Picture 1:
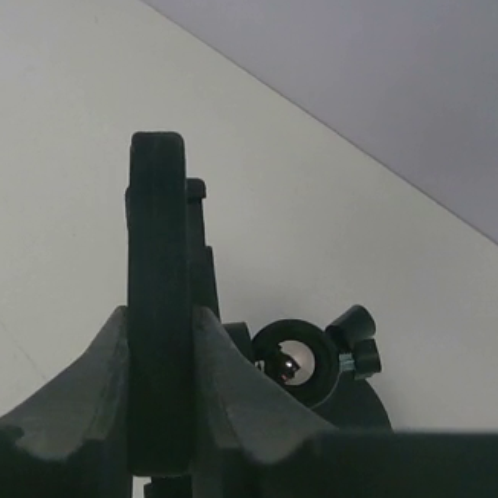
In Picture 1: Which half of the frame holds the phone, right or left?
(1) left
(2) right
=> (1)
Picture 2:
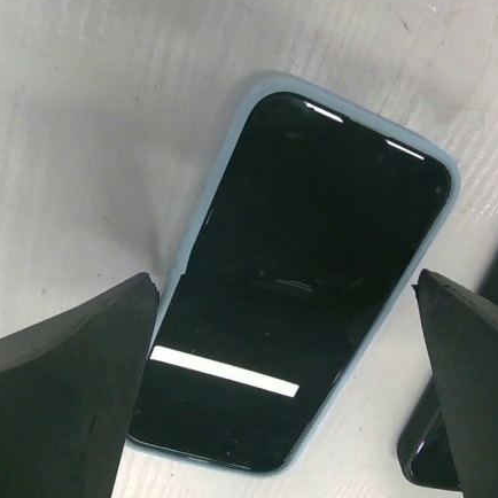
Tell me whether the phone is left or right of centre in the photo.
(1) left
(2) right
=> (2)
